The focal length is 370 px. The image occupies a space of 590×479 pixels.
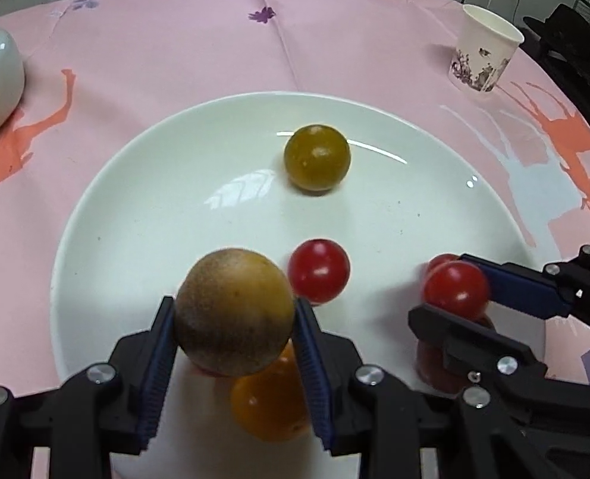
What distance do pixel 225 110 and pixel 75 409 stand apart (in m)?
0.20

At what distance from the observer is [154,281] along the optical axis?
0.17 metres

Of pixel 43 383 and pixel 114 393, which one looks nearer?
pixel 114 393

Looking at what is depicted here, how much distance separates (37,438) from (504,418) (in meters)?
0.11

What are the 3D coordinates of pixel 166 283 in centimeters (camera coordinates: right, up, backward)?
(-6.3, -2.3, -17.3)

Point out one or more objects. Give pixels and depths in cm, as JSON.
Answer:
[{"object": "tabletop", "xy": [173, 32], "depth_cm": 30.1}, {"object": "wide white plate", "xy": [125, 216], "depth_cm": 17.7}, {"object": "pink cloth", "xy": [8, 311], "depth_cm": 14.6}, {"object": "patterned paper cup", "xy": [484, 47], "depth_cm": 28.8}]

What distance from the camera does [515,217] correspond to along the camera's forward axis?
253 millimetres

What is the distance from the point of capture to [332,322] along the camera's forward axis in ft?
0.59

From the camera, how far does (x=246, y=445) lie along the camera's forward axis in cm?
14.0

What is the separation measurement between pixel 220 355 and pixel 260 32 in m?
0.32

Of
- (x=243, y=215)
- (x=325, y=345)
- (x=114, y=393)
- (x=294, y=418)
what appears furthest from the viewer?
(x=243, y=215)

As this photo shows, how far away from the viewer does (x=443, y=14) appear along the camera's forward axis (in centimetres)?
43.9

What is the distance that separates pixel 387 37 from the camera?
0.36 m

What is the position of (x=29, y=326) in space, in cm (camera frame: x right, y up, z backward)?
(-13.2, -4.8, -14.7)

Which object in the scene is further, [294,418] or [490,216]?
[490,216]

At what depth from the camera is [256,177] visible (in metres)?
0.22

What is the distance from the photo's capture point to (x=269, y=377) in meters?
0.12

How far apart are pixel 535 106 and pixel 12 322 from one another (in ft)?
1.72
